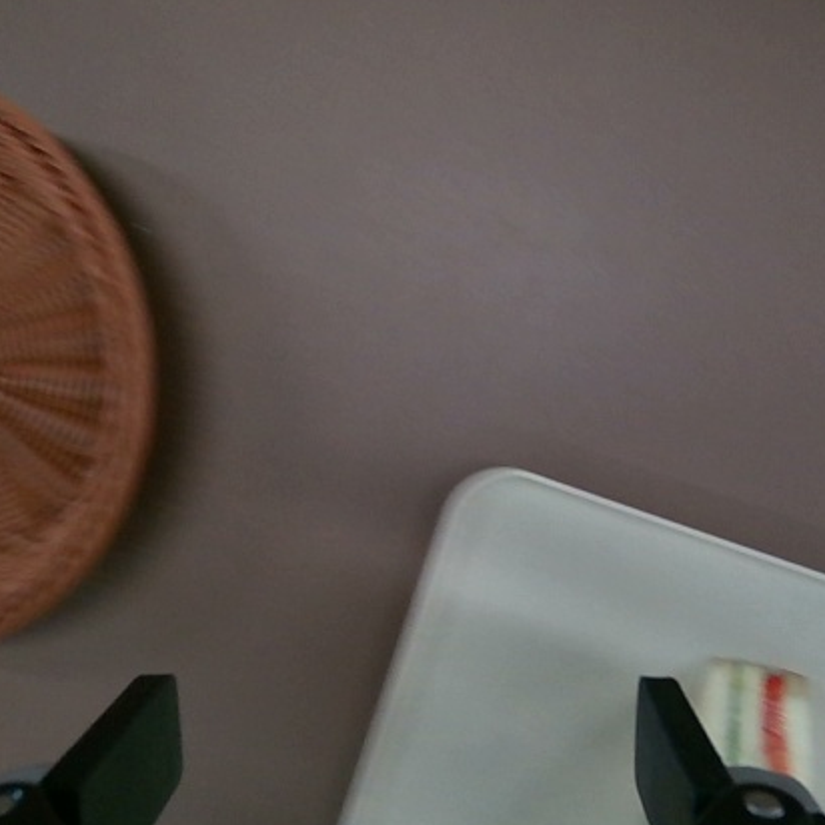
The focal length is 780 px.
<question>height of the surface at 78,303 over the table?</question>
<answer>1.5 cm</answer>
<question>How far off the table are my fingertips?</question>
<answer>24.4 cm</answer>
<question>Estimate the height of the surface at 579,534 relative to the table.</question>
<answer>0.0 cm</answer>
